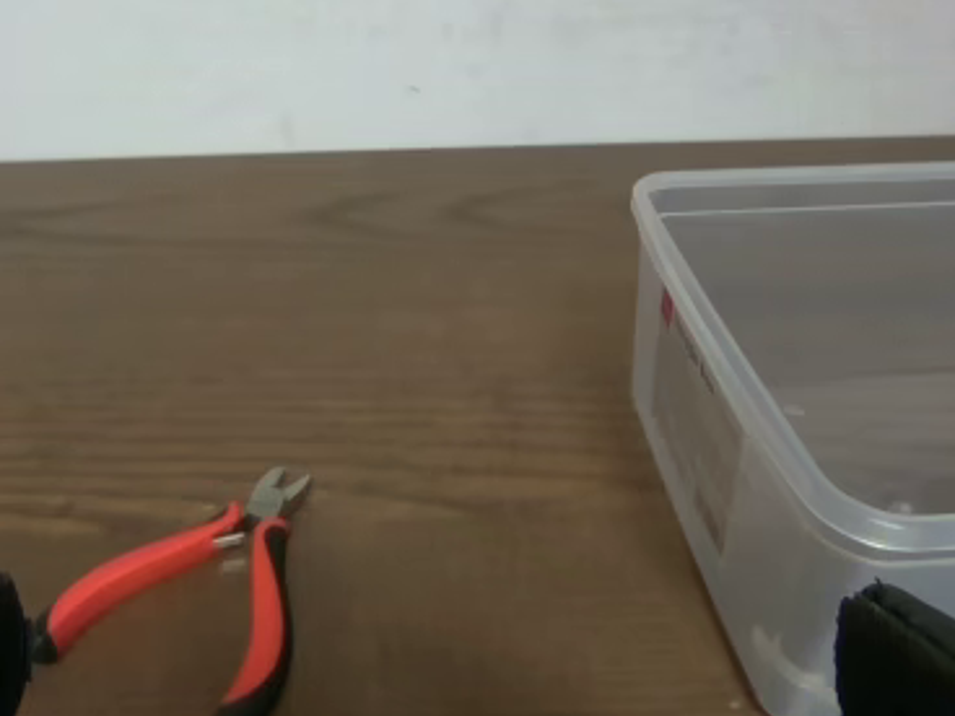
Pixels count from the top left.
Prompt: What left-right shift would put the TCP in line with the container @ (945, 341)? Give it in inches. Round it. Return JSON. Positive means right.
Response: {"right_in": 9}

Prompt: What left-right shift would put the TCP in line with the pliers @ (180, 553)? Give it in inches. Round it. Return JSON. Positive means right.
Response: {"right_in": -4}

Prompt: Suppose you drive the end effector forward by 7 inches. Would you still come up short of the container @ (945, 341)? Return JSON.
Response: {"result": true}

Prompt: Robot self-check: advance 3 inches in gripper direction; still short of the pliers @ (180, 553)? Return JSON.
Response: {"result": true}

